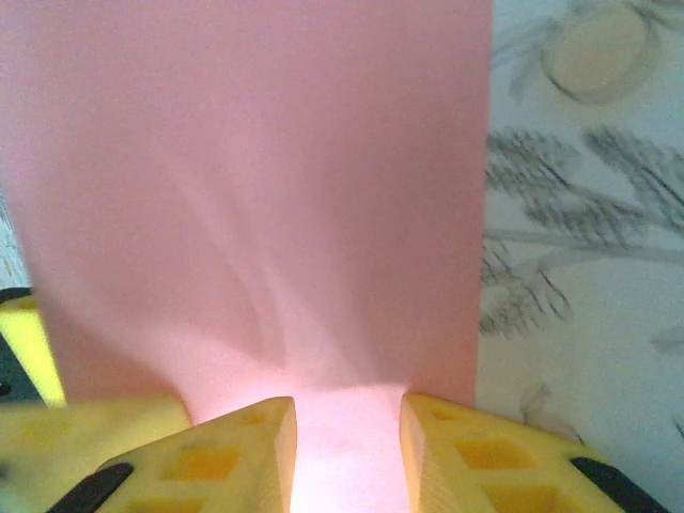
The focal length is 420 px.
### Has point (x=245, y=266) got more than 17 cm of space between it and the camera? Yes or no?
No.

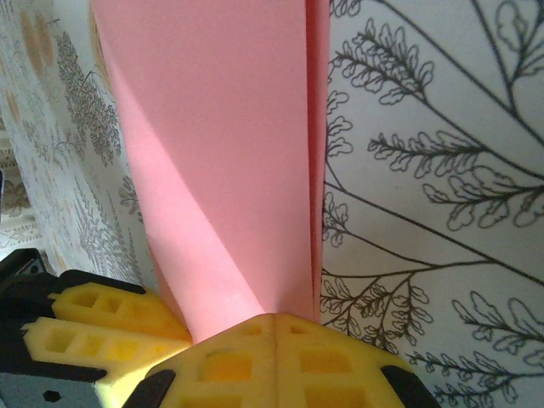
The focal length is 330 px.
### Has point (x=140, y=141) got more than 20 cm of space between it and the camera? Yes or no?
No.

